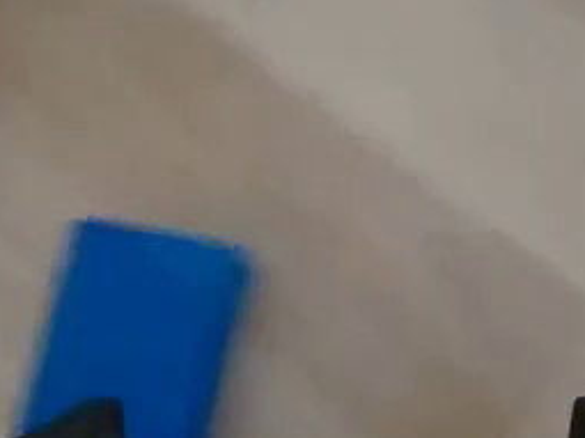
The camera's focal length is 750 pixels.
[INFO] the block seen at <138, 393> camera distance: 5.3 inches.
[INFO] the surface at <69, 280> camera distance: 5.7 inches.
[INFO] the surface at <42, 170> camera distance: 6.7 inches.
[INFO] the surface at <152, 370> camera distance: 5.4 inches.
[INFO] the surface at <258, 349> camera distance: 5.9 inches.
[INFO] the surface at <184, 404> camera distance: 5.2 inches.
